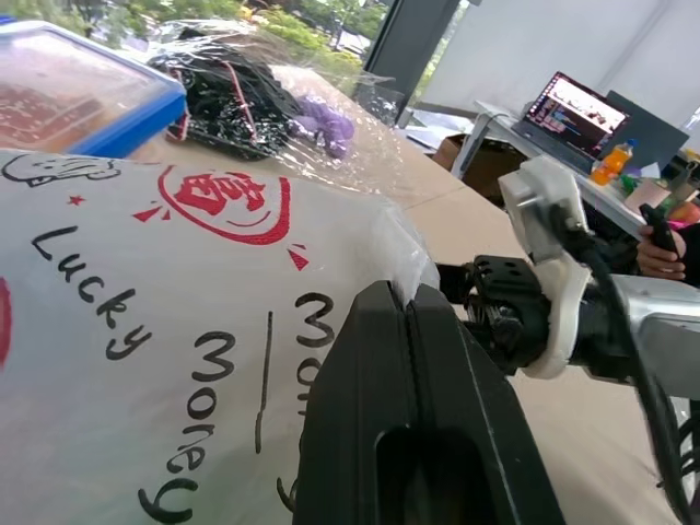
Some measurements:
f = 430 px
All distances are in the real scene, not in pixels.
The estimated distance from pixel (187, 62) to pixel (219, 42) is 6.5 cm.
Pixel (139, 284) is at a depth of 10.3 cm.
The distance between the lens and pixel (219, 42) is 45.5 cm.
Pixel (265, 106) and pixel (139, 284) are 35.9 cm apart.
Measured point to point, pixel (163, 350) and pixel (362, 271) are 5.1 cm apart.
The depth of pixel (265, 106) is 42.3 cm.
